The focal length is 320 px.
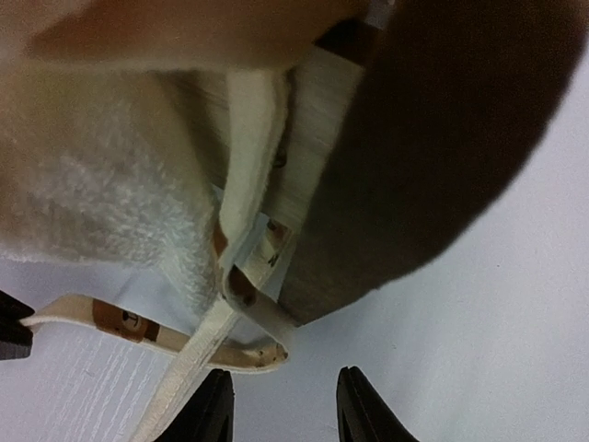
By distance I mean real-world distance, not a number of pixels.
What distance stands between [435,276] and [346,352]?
0.063 meters

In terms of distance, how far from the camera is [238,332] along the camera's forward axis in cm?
13.7

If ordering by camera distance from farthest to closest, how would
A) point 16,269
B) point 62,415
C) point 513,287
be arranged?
point 513,287, point 16,269, point 62,415

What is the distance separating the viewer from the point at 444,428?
124mm

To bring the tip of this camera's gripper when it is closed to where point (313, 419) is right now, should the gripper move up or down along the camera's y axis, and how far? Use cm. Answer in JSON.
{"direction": "down", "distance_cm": 3.8}

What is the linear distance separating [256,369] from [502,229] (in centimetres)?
16.6

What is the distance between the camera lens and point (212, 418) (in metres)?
0.072

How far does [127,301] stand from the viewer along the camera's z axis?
0.450 feet

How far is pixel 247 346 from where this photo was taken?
135mm

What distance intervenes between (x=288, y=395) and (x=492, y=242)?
146mm

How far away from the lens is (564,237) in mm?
173

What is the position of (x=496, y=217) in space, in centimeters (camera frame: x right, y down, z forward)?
(13.3, -0.2, 17.3)

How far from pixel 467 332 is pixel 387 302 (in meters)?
0.051

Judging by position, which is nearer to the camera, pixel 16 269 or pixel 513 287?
pixel 16 269

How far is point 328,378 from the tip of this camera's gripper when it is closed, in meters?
0.048

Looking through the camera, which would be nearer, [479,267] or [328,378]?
[328,378]

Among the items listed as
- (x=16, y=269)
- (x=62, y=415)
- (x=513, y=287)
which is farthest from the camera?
(x=513, y=287)

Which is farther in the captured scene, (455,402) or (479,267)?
(479,267)

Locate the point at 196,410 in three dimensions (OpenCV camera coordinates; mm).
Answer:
(-23, 48, 68)

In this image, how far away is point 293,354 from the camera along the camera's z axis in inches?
5.32

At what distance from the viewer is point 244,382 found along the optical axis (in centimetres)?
12.9

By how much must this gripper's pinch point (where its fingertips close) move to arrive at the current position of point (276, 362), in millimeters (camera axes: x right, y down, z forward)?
(-5, 10, 38)

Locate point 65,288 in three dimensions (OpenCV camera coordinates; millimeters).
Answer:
(-117, 35, 135)

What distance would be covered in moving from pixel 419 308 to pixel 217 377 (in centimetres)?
10.8

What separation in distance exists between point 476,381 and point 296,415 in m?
0.097

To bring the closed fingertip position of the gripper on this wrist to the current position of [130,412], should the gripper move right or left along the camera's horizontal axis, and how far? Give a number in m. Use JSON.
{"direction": "left", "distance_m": 0.074}

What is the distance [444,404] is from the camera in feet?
0.424
